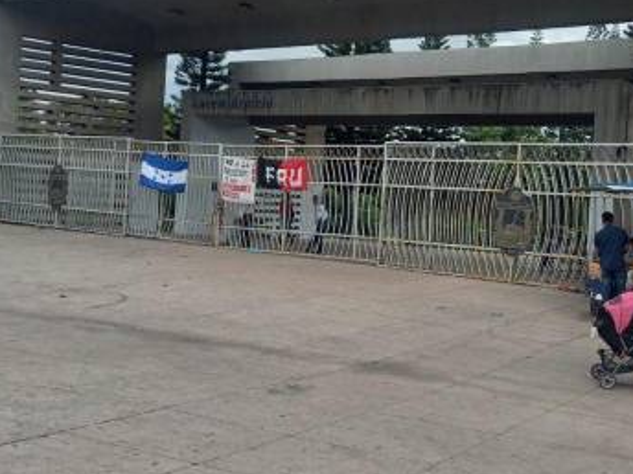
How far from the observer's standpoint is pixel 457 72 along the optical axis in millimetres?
25043

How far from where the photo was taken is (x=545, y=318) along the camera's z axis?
41.8 feet

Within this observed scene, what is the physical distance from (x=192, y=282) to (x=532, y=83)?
1273 cm

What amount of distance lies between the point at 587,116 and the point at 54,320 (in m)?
17.2

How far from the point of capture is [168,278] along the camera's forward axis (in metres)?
15.2

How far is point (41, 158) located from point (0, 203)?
6.93ft

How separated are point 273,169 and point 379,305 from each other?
25.5 feet

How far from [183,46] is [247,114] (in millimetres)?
3081

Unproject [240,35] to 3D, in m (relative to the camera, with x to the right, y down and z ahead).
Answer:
(-2.30, -6.06, 27.30)

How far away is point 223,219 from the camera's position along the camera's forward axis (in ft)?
71.3

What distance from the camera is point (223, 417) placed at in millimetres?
6730

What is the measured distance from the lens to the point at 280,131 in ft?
110

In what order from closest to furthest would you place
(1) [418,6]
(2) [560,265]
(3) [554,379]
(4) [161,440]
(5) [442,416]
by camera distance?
(4) [161,440] → (5) [442,416] → (3) [554,379] → (2) [560,265] → (1) [418,6]

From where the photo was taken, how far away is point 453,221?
17.5m

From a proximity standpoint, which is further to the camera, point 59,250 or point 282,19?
point 282,19

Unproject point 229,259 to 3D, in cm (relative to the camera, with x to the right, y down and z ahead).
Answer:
(-177, 46, 1855)

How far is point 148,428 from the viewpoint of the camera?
249 inches

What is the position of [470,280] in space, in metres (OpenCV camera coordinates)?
(2.81, 0.79, 16.75)

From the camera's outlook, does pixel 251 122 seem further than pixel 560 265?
Yes

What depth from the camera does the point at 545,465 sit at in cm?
600

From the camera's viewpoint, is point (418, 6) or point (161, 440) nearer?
point (161, 440)

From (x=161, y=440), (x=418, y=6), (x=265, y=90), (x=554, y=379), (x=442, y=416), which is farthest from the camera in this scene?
(x=265, y=90)

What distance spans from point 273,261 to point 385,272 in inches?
97.8
